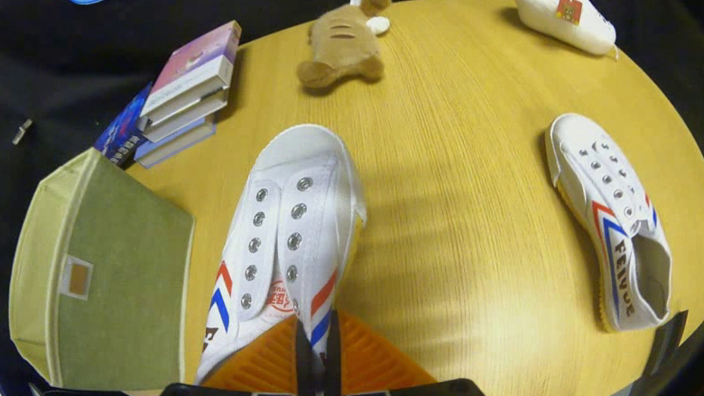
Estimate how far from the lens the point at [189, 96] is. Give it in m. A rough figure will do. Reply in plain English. Somewhere near 0.36 m.
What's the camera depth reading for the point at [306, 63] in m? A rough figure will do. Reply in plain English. Roughly 0.35 m.
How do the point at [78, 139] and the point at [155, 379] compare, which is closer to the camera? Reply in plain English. The point at [155, 379] is nearer the lens.
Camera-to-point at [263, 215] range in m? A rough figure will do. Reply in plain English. Looks like 0.16 m.
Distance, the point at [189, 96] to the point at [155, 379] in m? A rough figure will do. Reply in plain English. Roughly 0.42 m in a straight line.
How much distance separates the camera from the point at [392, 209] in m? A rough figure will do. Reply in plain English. About 0.28 m.
